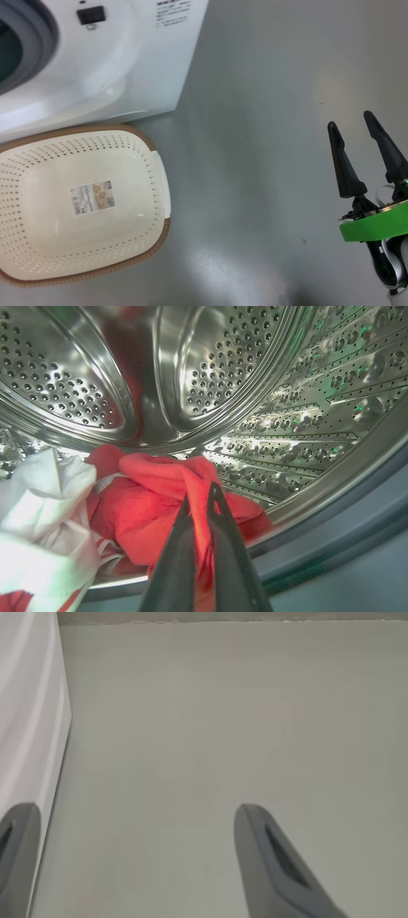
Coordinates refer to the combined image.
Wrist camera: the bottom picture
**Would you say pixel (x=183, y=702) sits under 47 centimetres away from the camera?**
Nope.

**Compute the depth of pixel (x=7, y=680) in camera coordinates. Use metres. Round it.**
I'd estimate 0.40 metres.

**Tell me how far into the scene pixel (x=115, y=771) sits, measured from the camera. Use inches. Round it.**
It's about 26 inches away.

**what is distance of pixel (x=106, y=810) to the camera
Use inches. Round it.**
I'd estimate 24 inches.

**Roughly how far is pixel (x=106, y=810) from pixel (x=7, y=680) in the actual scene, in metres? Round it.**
Approximately 0.25 metres.

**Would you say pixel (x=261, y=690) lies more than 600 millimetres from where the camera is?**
Yep.

